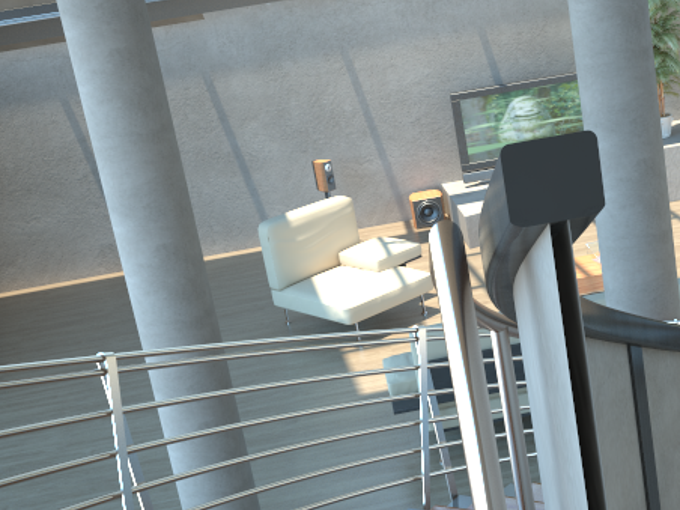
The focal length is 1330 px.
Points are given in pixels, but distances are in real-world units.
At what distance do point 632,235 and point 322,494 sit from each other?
3.37 m

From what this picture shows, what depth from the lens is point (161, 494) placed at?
31.0ft

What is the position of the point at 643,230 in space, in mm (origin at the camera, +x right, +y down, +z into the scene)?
(1491, -121, 6462)

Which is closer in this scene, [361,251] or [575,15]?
[575,15]

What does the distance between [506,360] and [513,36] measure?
12.2 metres

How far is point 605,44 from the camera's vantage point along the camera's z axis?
20.4 feet

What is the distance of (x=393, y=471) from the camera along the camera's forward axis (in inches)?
357

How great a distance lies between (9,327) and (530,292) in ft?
42.1

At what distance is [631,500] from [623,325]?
0.53 m

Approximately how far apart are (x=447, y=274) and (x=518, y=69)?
13.5 m

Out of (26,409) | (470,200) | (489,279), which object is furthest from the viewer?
(470,200)

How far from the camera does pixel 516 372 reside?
29.2 feet

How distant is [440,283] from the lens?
159 cm

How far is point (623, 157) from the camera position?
20.9 ft

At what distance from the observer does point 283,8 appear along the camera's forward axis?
14532 millimetres

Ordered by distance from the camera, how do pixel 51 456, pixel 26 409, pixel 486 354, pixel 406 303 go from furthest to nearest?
1. pixel 406 303
2. pixel 26 409
3. pixel 51 456
4. pixel 486 354

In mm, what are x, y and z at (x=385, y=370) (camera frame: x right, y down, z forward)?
(176, 442, 5099)

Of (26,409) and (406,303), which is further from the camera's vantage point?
(406,303)

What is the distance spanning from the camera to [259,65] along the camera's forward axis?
14.7 meters

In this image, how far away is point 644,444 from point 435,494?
195 inches

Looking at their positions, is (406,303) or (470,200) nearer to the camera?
(406,303)

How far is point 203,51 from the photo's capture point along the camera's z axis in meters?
14.6

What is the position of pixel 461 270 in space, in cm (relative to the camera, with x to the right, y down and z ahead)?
(14, 2, 158)
